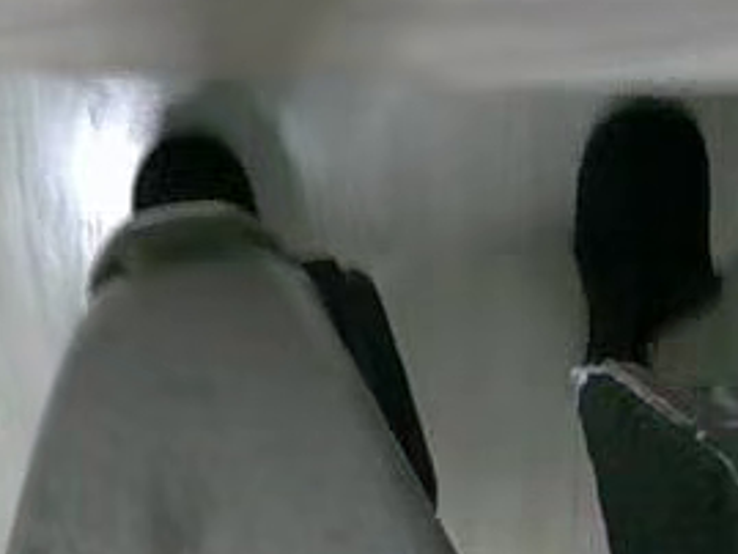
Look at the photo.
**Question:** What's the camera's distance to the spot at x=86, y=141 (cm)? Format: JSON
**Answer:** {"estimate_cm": 58.9}

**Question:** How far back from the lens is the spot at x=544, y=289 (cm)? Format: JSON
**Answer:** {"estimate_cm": 64.9}

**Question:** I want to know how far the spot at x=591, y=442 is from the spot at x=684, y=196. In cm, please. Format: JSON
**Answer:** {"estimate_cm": 48.2}

